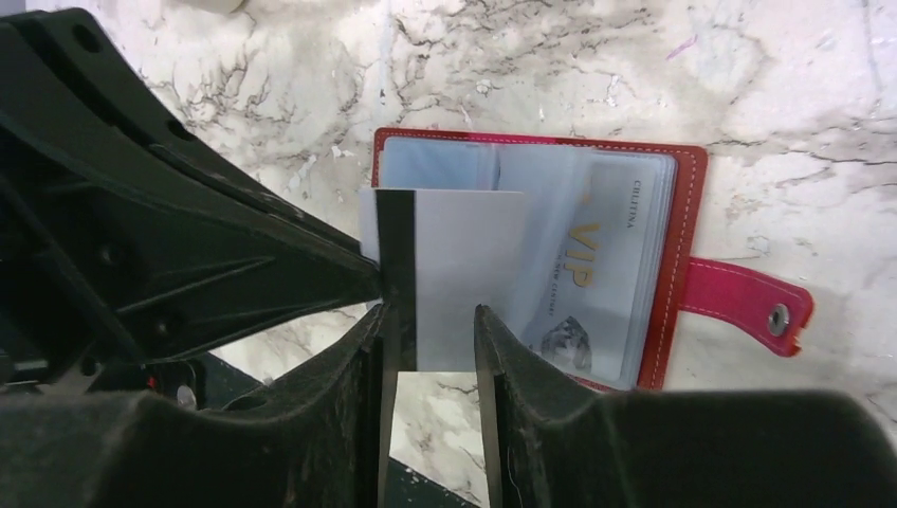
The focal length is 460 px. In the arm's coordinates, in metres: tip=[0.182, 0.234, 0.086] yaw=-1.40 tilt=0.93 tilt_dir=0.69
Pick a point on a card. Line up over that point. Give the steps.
Card: pixel (455, 275)
Where the gripper would land: (459, 306)
Offset right in the image ≈ 0.001 m
Offset up in the image ≈ 0.012 m
Image right, in the arm's axes = (cos(yaw), sin(yaw)) = (cos(-1.40), sin(-1.40)) = (0.170, -0.985)
Image up, in the arm's axes = (-sin(yaw), cos(yaw)) = (0.985, 0.170)
Move = offset right × image right + offset up × image up = 0.001 × (0.170, -0.985) + 0.012 × (0.985, 0.170) = (0.012, 0.001) m
New position = tip + move = (0.182, 0.234) + (0.012, 0.001) = (0.194, 0.235) m
Distance to move = √(0.012² + 0.001²) = 0.012 m
Lined up before the move (within 0.02 m)? 0.012 < 0.02, so yes
